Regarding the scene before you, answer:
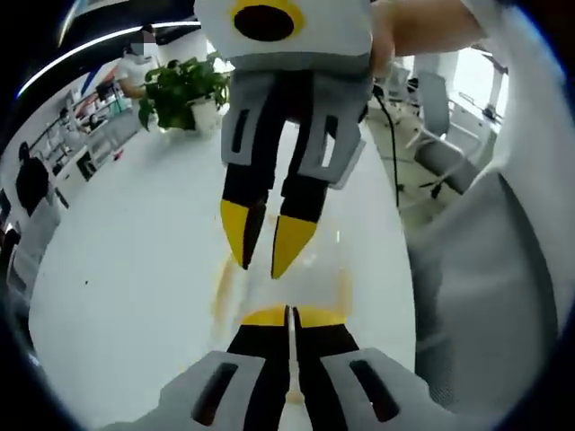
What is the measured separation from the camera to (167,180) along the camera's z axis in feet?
1.277

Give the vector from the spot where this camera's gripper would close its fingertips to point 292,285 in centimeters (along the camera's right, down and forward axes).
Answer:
(0.3, 3.6, 10.2)

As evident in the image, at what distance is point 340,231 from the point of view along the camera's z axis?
0.910ft

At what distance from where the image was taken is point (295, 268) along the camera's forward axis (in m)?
0.243

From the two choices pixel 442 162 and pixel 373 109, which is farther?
pixel 373 109

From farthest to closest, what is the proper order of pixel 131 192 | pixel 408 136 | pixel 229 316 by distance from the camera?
1. pixel 408 136
2. pixel 131 192
3. pixel 229 316

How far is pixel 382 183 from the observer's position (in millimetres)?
345

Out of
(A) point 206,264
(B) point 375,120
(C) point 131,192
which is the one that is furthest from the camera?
(B) point 375,120

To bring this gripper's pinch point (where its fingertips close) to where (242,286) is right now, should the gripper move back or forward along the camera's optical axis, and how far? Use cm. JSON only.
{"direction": "forward", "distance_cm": 10.2}

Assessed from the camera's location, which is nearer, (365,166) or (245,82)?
(245,82)

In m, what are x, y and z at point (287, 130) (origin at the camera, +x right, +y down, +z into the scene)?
(-0.015, -0.243, 0.507)

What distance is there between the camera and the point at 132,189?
0.385 metres

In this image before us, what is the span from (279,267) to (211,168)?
1.190 feet

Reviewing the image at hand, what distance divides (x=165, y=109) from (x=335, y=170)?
0.620 m

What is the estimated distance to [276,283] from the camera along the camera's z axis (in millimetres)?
229

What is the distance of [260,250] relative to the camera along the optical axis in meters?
0.262

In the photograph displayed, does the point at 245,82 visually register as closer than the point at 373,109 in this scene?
Yes

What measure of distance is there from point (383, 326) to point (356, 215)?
0.174m

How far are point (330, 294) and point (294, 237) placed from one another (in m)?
0.141

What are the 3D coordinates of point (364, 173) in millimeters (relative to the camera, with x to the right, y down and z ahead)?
(148, -86, 366)

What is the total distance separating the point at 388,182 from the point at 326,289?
0.831ft

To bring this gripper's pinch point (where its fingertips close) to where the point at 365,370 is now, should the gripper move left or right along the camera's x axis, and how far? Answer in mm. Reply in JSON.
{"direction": "right", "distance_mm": 29}

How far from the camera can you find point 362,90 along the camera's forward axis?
0.077 m

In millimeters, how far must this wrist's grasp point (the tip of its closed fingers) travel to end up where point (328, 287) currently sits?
115

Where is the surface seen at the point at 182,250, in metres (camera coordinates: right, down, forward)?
(-0.173, 0.055, 0.262)

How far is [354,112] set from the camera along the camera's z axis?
82mm

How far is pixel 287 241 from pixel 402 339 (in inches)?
7.81
